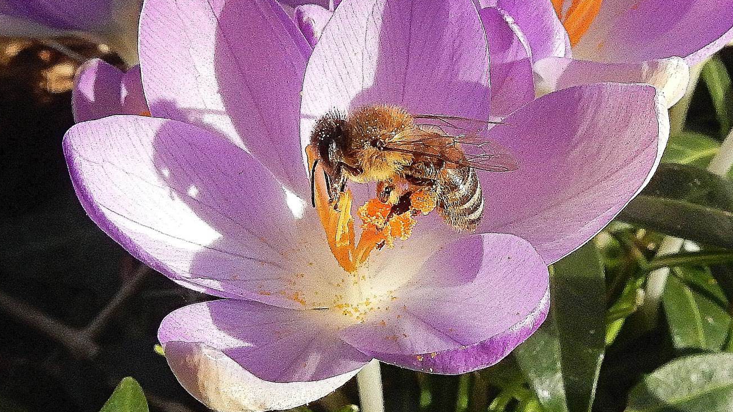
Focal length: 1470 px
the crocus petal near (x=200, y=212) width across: 0.012 meters
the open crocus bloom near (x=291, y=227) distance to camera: 0.127 meters
